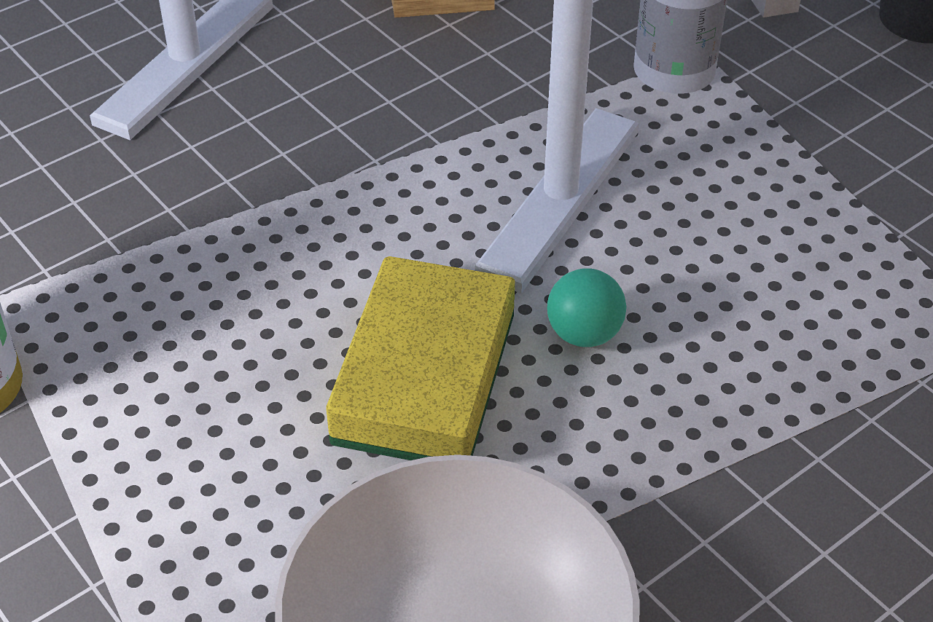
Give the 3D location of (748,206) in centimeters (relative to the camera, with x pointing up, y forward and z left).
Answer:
(6.3, 89.2, -17.0)

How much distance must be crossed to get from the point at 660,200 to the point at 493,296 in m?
0.15

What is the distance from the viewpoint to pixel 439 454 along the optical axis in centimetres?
75.1

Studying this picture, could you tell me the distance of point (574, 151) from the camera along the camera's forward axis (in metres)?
0.85

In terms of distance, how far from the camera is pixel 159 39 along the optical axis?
1004 millimetres

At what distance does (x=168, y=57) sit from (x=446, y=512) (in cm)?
40.8

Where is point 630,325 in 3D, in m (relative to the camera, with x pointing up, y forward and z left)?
(-0.008, 0.826, -0.091)

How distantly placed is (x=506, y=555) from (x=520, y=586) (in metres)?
0.02

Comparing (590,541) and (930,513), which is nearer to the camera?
(590,541)

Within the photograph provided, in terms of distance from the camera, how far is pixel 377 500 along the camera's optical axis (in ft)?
2.33

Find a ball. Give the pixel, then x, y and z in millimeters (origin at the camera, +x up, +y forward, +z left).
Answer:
(586, 307), at (2, 784, -63)

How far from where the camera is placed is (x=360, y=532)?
0.70m

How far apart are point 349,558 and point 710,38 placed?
0.43 meters

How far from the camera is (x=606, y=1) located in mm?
1036

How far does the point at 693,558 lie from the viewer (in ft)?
2.37

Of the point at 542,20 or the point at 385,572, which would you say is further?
the point at 542,20

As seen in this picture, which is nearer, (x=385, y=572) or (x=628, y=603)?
(x=628, y=603)

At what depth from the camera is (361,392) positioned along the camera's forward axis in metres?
0.75
